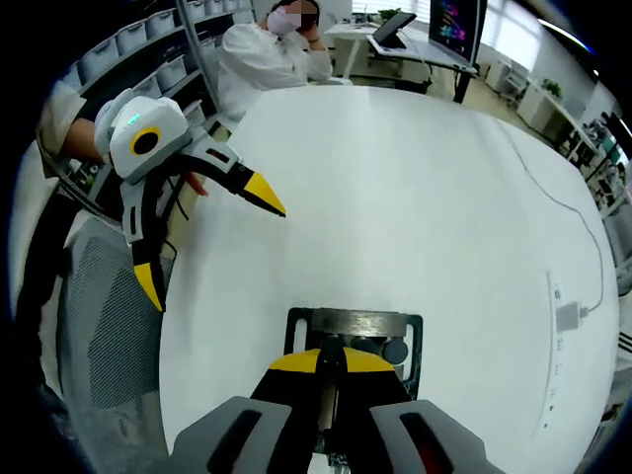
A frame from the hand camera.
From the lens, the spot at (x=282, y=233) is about 24.1 centimeters away.
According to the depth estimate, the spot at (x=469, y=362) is 16.8 centimeters from the camera.
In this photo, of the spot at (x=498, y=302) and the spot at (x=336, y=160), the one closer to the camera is the spot at (x=498, y=302).
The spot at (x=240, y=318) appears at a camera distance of 20.5 centimeters.
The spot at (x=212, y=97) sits 134.7 centimeters from the camera.
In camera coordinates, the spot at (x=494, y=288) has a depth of 19.6 centimeters.
